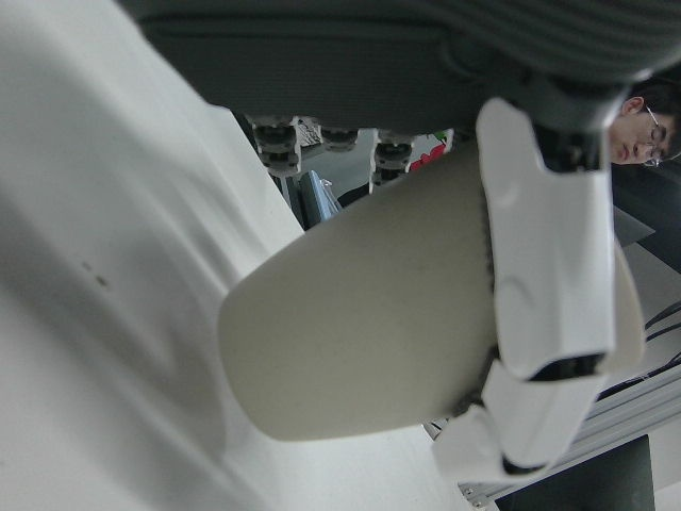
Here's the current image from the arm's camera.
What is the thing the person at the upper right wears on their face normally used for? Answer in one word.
Seeing
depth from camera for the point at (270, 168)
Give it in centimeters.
16.2
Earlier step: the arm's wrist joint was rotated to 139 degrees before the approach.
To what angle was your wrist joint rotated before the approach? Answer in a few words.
139 degrees
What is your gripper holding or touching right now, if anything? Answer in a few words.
A pale, off-white cup
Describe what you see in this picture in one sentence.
A robotic hand with white and dark grey parts grips a pale cup over a white surface, with the face of a person wearing glasses at the upper right.
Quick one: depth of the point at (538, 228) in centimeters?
7.6
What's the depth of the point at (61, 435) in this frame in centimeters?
9.8
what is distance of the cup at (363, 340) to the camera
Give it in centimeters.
11.3
